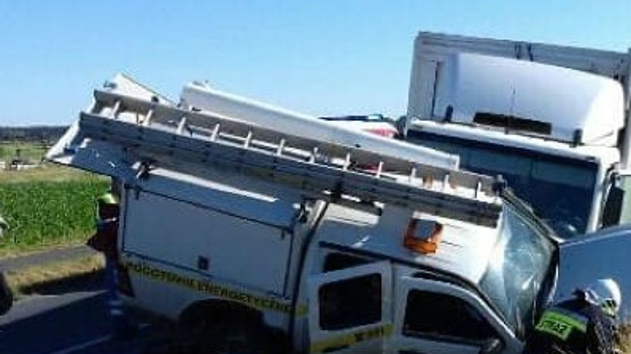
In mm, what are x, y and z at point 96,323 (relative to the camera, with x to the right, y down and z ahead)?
(-2524, 1707, 11666)

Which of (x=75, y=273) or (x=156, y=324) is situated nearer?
(x=156, y=324)

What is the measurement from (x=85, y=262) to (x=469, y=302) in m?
11.9

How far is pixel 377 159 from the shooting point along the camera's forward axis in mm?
7097

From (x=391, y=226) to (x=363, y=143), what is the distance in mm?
712

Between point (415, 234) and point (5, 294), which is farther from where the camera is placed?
point (415, 234)

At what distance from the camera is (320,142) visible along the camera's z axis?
23.7ft

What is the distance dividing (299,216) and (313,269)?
0.42 meters

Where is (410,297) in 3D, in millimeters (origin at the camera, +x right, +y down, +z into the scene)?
(696, 883, 7104)

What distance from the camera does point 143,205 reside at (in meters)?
8.01

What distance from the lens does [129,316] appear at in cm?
891

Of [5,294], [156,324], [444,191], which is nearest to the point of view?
[5,294]

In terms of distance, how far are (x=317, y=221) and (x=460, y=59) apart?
14.6 ft

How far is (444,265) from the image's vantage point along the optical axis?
23.5 feet

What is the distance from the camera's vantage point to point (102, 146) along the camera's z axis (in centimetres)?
783

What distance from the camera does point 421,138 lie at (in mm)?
10155

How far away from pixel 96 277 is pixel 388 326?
31.5 ft

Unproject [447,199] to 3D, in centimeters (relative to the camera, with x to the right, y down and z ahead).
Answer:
(91, 15, 670)

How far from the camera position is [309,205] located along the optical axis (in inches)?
297

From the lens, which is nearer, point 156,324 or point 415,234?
point 415,234

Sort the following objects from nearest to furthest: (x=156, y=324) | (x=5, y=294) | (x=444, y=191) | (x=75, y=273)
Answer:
(x=5, y=294) → (x=444, y=191) → (x=156, y=324) → (x=75, y=273)

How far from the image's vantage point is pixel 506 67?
36.1 ft

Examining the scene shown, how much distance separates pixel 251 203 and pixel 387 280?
128 cm
